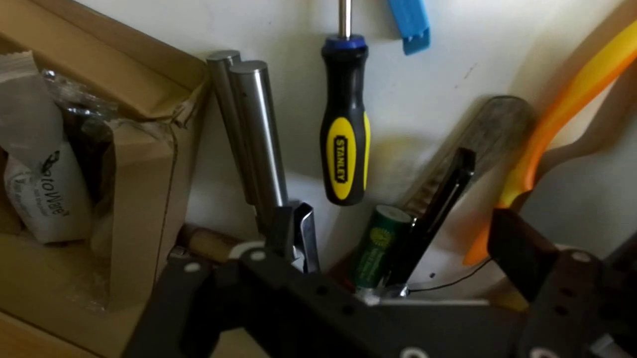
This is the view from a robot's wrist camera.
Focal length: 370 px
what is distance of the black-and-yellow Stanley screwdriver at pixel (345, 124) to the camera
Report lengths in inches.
7.3 inches
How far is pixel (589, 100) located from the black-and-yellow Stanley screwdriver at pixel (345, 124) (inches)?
4.3 inches
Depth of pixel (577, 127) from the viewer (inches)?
7.0 inches
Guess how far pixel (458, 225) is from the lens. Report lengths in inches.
8.9 inches
